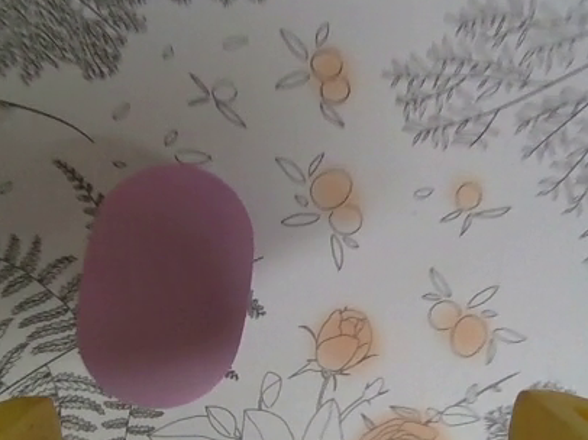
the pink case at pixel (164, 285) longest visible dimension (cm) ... 6
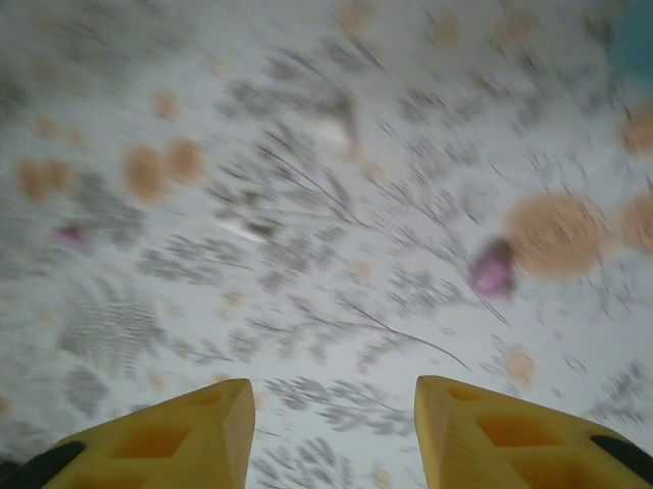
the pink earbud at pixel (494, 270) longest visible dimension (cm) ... 3
